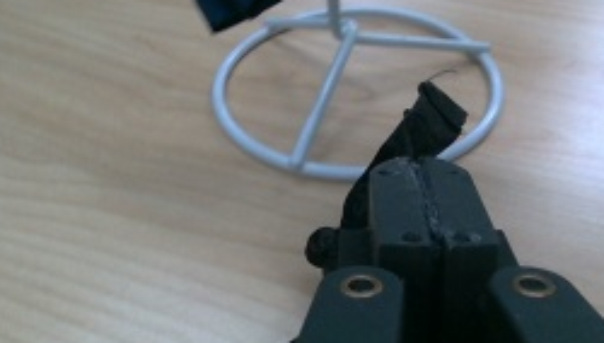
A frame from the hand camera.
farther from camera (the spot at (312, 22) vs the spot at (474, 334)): spot at (312, 22)
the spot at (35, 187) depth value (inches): 8.7
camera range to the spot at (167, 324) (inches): 6.7
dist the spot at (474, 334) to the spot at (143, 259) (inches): 5.4
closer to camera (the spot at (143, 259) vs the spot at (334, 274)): spot at (334, 274)
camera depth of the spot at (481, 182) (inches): 7.9
